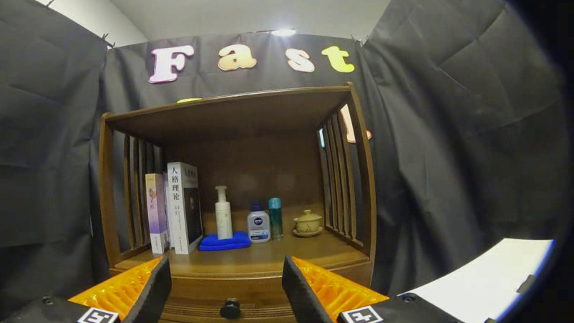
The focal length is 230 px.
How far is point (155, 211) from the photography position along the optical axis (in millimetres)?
503

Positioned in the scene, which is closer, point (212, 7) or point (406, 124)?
point (406, 124)

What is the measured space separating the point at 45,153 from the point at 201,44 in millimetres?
1381

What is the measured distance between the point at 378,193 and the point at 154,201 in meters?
1.284

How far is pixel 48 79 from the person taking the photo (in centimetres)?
59.6

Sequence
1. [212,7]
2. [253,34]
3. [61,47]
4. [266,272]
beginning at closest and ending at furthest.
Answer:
1. [266,272]
2. [61,47]
3. [253,34]
4. [212,7]

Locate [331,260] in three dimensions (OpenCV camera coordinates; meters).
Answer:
(0.102, 0.229, 0.442)

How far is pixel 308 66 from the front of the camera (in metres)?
1.636

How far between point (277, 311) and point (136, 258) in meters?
0.352

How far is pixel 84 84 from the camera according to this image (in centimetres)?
87.6

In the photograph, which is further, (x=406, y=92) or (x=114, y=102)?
(x=406, y=92)

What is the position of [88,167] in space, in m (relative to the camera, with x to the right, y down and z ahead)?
(-0.876, 0.028, 0.774)

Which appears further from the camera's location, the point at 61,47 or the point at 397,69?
the point at 397,69

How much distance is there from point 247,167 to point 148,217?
37.8 cm

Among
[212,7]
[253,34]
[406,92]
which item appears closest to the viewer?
[406,92]

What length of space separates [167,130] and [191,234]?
33.1 cm

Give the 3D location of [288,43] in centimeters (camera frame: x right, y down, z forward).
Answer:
(6.5, -108.6, 168.0)

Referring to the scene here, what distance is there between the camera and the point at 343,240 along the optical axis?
579 millimetres

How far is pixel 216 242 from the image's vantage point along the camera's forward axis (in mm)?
559

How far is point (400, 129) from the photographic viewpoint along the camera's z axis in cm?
132.9

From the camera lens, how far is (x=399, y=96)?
140.2 cm

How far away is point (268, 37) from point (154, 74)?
96.9cm

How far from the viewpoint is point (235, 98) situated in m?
0.452
